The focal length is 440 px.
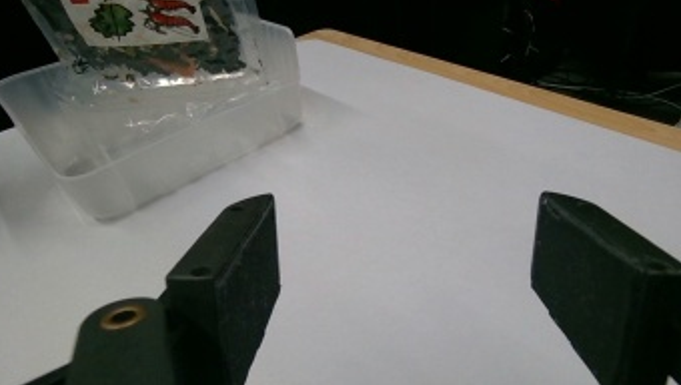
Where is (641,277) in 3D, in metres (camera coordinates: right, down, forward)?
(0.045, 0.013, 0.062)

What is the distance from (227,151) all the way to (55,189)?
6.31 inches

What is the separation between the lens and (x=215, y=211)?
357 mm

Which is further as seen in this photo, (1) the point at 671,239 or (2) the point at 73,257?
(2) the point at 73,257

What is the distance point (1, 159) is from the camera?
46.9cm

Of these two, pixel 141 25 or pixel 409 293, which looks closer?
pixel 409 293

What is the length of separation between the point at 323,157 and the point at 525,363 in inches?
9.55

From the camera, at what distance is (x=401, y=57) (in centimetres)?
59.0

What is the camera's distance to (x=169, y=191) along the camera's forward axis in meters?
0.384

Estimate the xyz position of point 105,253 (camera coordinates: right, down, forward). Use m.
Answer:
(-0.174, 0.045, 0.334)

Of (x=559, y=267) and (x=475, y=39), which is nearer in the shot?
(x=559, y=267)

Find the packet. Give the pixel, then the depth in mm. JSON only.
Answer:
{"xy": [135, 13], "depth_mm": 347}

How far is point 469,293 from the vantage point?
260 mm

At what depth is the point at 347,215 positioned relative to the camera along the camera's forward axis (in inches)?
13.05

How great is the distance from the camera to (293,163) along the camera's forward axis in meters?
0.397

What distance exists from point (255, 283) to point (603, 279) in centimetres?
6.2

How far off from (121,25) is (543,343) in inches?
14.75

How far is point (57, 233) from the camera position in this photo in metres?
0.360

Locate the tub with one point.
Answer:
[147, 141]
